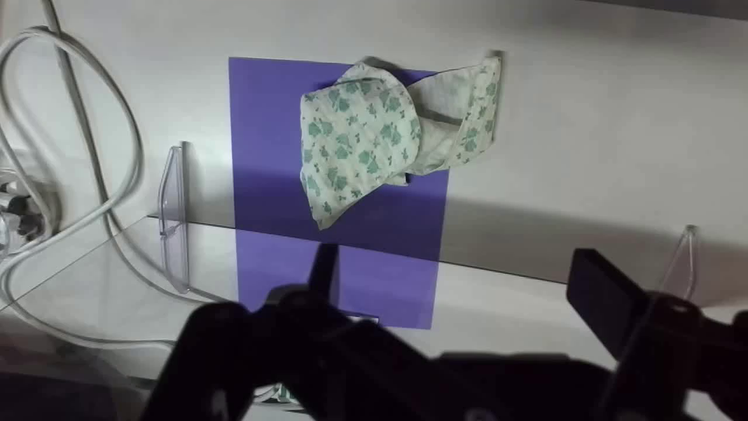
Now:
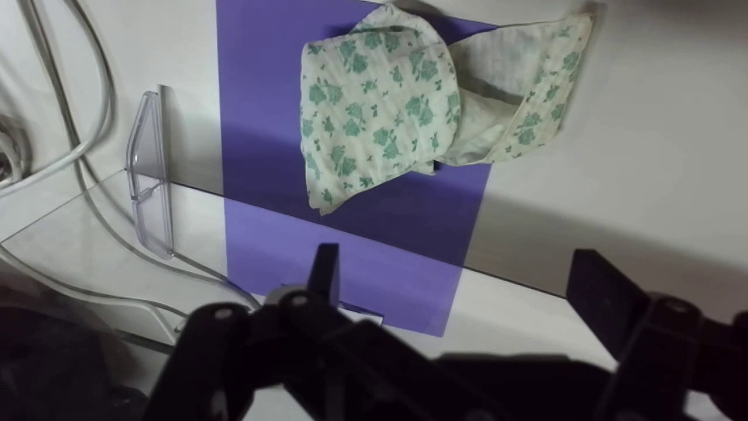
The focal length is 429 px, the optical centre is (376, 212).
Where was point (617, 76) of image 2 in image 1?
[525, 98]
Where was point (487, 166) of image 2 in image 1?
[446, 172]
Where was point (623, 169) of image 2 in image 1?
[543, 164]
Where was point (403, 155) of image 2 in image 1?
[382, 169]
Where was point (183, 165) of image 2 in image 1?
[199, 206]
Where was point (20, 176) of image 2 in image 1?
[50, 234]
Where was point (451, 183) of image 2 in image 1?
[420, 191]
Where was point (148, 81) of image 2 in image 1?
[172, 139]
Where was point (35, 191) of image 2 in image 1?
[62, 246]
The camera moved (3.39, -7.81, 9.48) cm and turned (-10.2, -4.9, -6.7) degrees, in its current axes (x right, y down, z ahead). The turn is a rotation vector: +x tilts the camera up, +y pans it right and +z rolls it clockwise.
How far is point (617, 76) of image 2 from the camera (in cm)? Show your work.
Same point in image 1: (525, 98)
Lens distortion: small
Without the rotation = (525, 98) rotated by (10.2, 4.9, 6.7) degrees = (597, 28)
Parallax in y = 28 - 76 = -48 px
Pixels from centre = 28 - 212 = -184 px
Depth = (focal length * move down - pixels from centre * move ahead) / parallax = (429 * (-7.81) - (-184) * 9.48) / (-48) = (-3350.49 - (-1744.32)) / (-48) = -1606.17 / (-48) = 33.5 cm
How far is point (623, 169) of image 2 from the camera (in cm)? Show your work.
Same point in image 1: (543, 164)
Lens distortion: small
Without the rotation = (543, 164) rotated by (10.2, 4.9, 6.7) degrees = (603, 105)
Parallax in y = 105 - 169 = -64 px
Pixels from centre = 105 - 212 = -107 px
Depth = (focal length * move down - pixels from centre * move ahead) / parallax = (429 * (-7.81) - (-107) * 9.48) / (-64) = (-3350.49 - (-1014.36)) / (-64) = -2336.13 / (-64) = 36.5 cm
